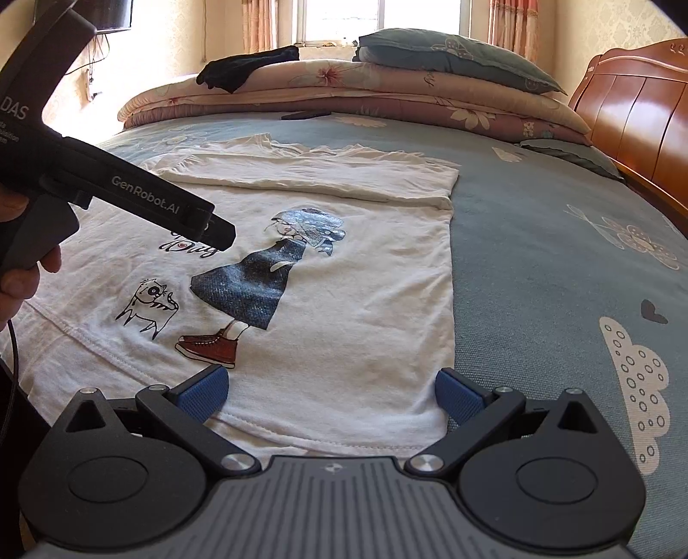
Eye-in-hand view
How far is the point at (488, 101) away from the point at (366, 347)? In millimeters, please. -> 1023 millimeters
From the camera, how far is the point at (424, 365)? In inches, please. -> 6.2 inches
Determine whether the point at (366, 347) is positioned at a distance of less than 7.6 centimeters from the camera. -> No
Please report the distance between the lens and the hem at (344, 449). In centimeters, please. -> 12.2 centimeters
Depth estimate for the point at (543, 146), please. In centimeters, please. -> 77.8 centimeters
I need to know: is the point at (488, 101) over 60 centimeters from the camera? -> Yes
